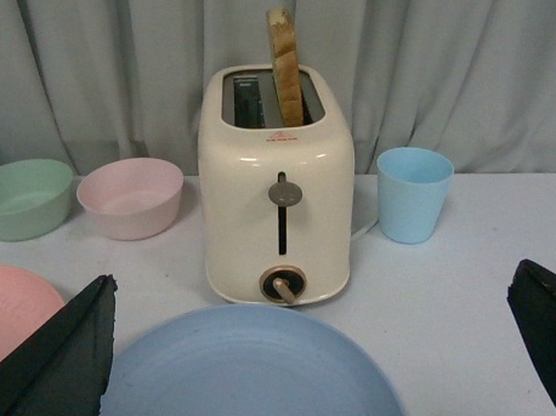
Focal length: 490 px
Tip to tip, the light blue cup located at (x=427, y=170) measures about four inches.
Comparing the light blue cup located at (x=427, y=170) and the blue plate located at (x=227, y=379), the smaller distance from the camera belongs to the blue plate.
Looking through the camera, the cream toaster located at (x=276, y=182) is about fourteen inches away.
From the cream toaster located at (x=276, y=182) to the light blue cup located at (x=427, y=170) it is nine inches.
